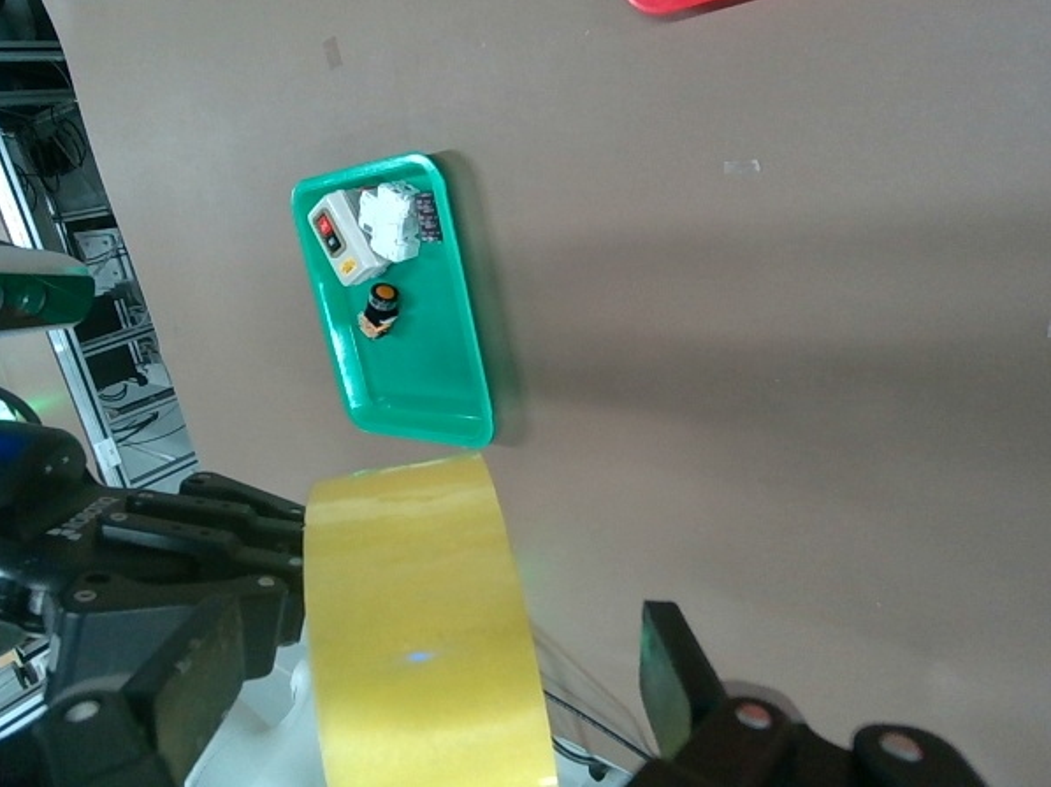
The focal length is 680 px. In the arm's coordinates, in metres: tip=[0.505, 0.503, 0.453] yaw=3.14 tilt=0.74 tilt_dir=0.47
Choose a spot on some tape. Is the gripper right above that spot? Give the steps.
Tape: pixel (427, 691)
Where the gripper would land: (448, 615)
Error right in the picture ≈ 0.014 m, ignoring height (the point only appears left of the landing spot because of the viewpoint)
Error up in the picture ≈ 0.006 m, ignoring height (the point only appears below the landing spot because of the viewpoint)
Picture right, in the arm's axes = (cos(yaw), sin(yaw)) = (cos(3.14), sin(3.14)) = (-1.000, 0.002)
Picture up, in the arm's axes = (-sin(yaw), cos(yaw)) = (-0.002, -1.000)
Move = error right × picture right + error up × picture up = 0.014 × (-1.000, 0.002) + 0.006 × (-0.002, -1.000) = (-0.014, -0.006) m
New position = tip + move = (0.505, 0.503) + (-0.014, -0.006) = (0.491, 0.497) m
Distance to move = √((-0.014)² + (-0.006)²) = 0.015 m
Lined up (within 0.02 m)? 0.015 < 0.02, so yes
